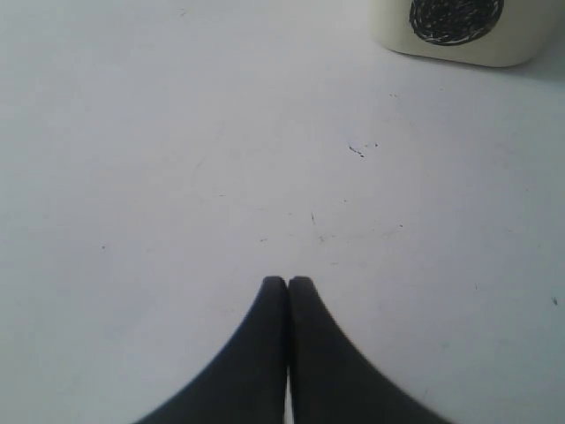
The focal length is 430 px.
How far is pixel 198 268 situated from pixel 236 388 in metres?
0.181

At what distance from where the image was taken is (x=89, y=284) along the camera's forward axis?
0.778 ft

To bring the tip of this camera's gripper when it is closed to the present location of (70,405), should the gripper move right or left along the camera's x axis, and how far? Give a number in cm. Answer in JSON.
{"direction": "left", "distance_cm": 9.6}

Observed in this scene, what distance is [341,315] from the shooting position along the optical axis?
0.742 feet

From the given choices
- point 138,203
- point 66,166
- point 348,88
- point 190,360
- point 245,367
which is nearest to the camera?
point 245,367

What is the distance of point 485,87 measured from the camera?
0.369 meters

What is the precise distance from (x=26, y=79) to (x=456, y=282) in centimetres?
36.5

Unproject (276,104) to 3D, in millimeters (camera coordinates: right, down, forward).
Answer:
(-3, -71, 350)

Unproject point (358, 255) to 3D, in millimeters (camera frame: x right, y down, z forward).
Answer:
(45, 37, 251)

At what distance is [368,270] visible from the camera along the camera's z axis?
245 millimetres

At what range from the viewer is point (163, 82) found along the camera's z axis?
0.369 meters

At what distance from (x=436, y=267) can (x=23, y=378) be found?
21.7 centimetres

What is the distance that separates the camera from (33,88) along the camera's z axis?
360 mm

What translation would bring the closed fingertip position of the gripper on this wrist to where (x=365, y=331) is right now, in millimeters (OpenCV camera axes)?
(41, 38, 101)

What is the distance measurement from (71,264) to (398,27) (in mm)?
312

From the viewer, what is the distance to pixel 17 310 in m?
0.227

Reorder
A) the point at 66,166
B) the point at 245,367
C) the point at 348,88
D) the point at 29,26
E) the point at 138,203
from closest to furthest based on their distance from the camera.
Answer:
the point at 245,367, the point at 138,203, the point at 66,166, the point at 348,88, the point at 29,26

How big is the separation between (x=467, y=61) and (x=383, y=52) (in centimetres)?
7.3

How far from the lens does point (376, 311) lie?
8.98 inches

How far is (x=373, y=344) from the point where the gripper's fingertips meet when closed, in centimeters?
11.5

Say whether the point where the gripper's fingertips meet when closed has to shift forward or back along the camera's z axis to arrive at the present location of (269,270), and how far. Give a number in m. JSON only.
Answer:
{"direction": "forward", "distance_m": 0.124}

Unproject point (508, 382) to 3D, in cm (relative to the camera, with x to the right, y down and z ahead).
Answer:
(10.6, 8.9, 20.5)

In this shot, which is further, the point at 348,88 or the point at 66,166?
the point at 348,88

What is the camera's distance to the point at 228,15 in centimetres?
45.3

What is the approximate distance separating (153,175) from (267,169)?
3.05 inches

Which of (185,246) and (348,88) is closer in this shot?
(185,246)

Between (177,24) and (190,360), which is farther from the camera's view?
(177,24)
